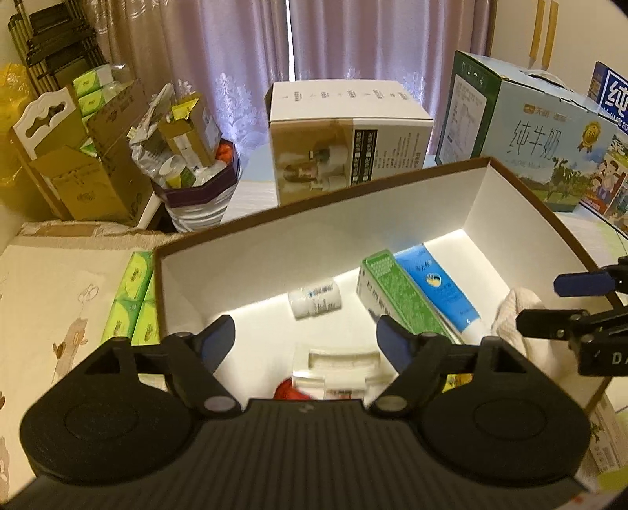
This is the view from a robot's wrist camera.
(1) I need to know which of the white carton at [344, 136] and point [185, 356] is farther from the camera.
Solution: the white carton at [344, 136]
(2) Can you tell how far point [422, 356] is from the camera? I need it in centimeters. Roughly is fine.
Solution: around 8 centimeters
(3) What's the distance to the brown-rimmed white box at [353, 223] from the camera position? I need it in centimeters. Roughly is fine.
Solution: around 26 centimeters
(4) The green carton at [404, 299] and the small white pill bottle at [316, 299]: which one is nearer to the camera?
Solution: the green carton
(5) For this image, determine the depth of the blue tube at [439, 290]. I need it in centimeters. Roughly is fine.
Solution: around 28 centimeters
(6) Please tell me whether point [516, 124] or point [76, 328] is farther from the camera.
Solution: point [76, 328]
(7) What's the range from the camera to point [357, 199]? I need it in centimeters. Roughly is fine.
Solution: around 24 centimeters
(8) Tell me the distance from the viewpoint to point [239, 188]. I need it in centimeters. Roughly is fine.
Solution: around 42 centimeters
